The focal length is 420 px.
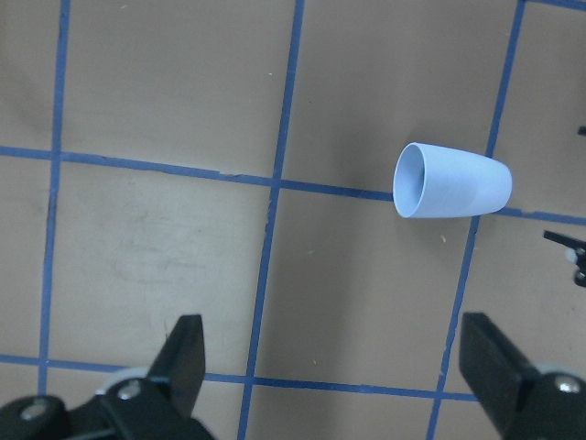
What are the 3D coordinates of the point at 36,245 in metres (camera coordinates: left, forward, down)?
(0.269, 0.436, 0.027)

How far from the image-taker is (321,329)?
48.4cm

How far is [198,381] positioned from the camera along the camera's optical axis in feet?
0.427

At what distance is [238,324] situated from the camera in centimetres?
47.2

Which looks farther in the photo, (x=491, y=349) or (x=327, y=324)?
(x=327, y=324)

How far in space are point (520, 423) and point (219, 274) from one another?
39.4cm

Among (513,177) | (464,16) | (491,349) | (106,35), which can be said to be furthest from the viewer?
(513,177)

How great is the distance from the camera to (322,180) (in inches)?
18.22

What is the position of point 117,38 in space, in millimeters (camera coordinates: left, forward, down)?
(177, 418, -178)

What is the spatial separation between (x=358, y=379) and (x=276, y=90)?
1.118 ft

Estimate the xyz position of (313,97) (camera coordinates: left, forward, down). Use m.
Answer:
(-0.018, 0.448, -0.128)

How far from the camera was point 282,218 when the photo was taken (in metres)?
0.464

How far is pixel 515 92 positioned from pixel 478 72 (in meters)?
0.051

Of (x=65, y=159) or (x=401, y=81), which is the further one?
(x=401, y=81)

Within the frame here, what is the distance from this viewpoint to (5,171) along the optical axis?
42.1cm

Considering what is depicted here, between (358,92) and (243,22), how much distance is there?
13.8 cm

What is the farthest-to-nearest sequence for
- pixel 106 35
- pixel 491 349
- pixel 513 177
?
pixel 513 177
pixel 106 35
pixel 491 349

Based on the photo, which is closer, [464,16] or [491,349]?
[491,349]

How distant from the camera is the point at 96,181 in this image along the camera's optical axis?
0.435 m

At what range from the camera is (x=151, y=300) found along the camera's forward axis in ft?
1.500

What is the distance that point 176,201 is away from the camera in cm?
44.6

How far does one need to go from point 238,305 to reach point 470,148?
1.037 ft

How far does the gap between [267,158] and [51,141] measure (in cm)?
21.8
